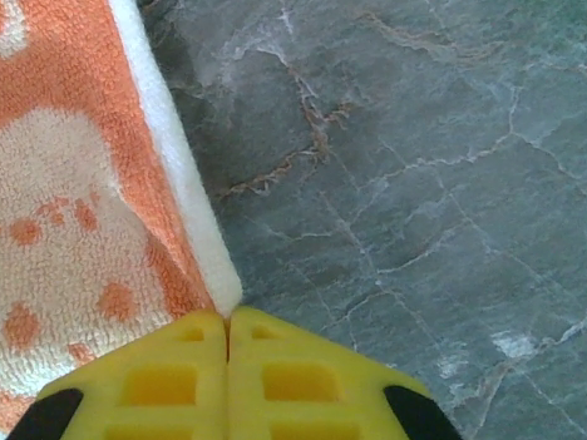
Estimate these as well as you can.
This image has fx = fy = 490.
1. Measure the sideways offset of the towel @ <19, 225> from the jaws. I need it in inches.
Left 1.9 inches.
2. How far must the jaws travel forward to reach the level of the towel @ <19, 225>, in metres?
About 0.025 metres.
